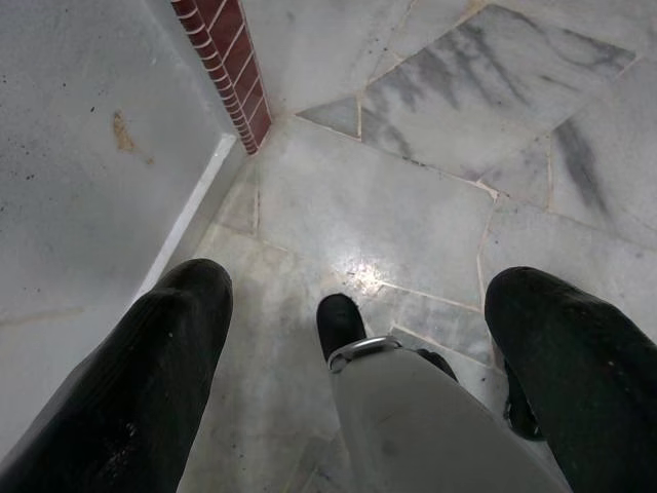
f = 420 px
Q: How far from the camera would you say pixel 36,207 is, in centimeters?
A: Around 29.6 centimetres
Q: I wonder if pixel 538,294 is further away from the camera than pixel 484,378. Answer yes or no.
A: No
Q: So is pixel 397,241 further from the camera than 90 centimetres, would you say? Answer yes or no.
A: No
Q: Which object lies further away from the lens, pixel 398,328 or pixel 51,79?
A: Pixel 398,328
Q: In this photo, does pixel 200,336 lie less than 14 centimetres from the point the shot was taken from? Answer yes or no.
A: Yes
